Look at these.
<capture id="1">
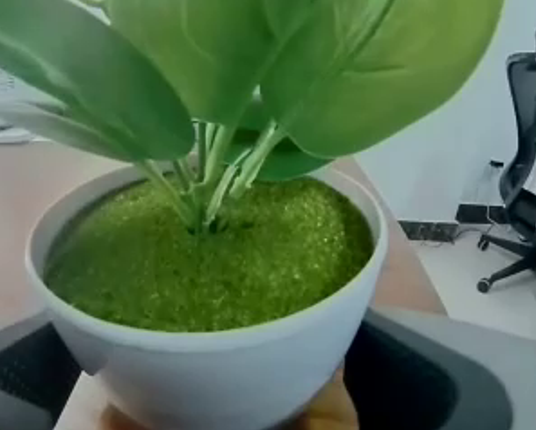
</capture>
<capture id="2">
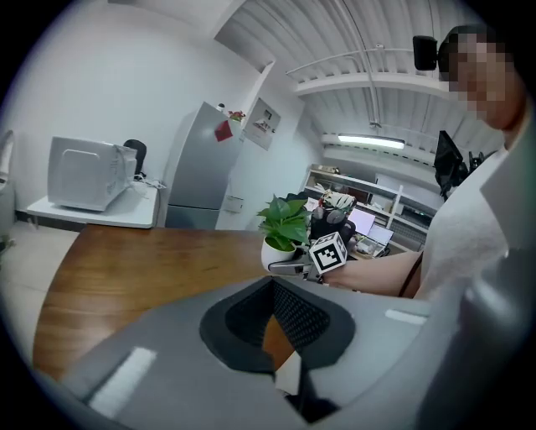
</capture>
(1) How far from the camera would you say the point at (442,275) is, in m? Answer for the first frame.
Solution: It's roughly 1.3 metres from the lens.
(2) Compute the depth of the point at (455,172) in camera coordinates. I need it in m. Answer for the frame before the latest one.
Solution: Around 1.3 metres.
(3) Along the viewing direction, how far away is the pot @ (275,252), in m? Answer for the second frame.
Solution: Roughly 0.3 metres from the viewpoint.
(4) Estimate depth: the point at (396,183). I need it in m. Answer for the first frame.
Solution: Looks like 1.4 metres.
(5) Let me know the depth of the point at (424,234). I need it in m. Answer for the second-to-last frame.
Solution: Roughly 1.5 metres from the viewpoint.
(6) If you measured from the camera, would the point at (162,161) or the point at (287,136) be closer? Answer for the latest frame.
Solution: The closer one is the point at (162,161).
